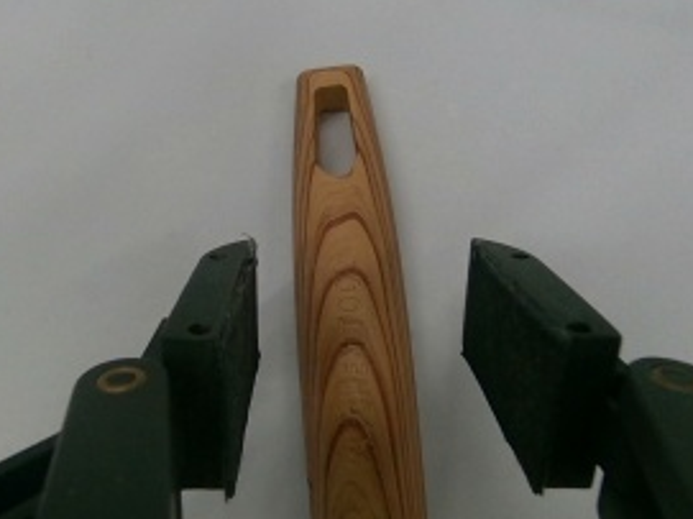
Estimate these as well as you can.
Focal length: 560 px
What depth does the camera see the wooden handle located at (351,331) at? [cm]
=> 10.9
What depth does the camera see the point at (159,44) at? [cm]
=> 13.7
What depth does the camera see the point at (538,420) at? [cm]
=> 7.8
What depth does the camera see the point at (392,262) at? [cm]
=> 11.4
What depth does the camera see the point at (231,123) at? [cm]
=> 13.3
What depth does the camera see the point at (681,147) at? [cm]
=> 13.1
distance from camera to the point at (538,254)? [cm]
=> 12.7
